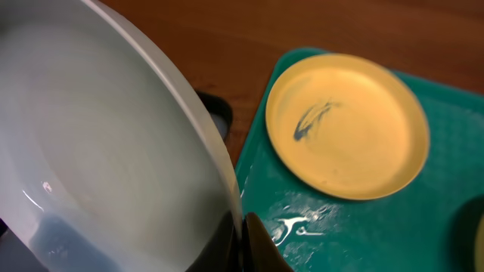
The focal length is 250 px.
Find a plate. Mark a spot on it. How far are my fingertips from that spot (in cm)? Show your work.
Where the fingertips would meet: at (239, 225), depth: about 9.5 cm
Plate: at (346, 120), depth: about 30.1 cm
Ahead = object depth - fingertip depth = 30.1 - 9.5 = 20.6 cm
Right of the fingertips: about 13.2 cm
Down from the fingertips: about -5.3 cm
Straight-line distance = sqrt(ahead^2 + right^2 + down^2) = sqrt(20.6^2 + 13.2^2 + (-5.3)^2) = 25.0 cm
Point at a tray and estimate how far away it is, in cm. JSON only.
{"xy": [386, 234], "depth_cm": 25.2}
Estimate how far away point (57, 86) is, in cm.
11.3
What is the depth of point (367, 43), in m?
0.359
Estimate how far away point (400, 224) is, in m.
0.256
